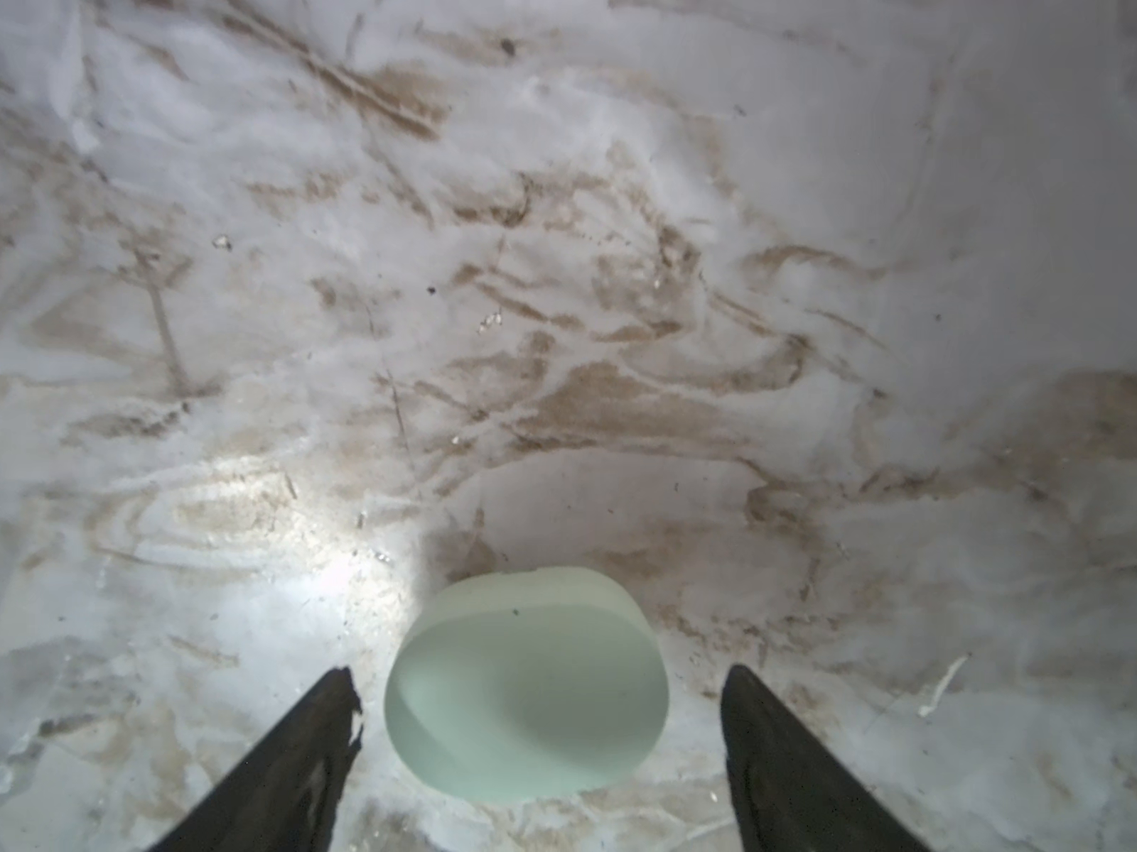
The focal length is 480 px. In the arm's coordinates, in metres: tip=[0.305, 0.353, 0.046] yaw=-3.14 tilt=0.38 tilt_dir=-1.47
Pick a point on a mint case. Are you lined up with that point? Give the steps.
Mint case: pixel (525, 686)
Where the gripper would land: (533, 694)
Offset right in the picture ≈ -0.002 m
Offset up in the picture ≈ 0.002 m
Picture right, in the arm's axes = (cos(yaw), sin(yaw)) = (cos(-3.14), sin(-3.14)) = (-1.000, -0.002)
Picture up, in the arm's axes = (-sin(yaw), cos(yaw)) = (0.002, -1.000)
Move = offset right * picture right + offset up * picture up = -0.002 * (-1.000, -0.002) + 0.002 * (0.002, -1.000) = (0.002, -0.002) m
New position = tip + move = (0.305, 0.353) + (0.002, -0.002) = (0.307, 0.351) m
Length of the move = sqrt(0.002^2 + (-0.002)^2) = 0.003 m
Lined up (within 0.02 m)? 0.003 < 0.02, so yes
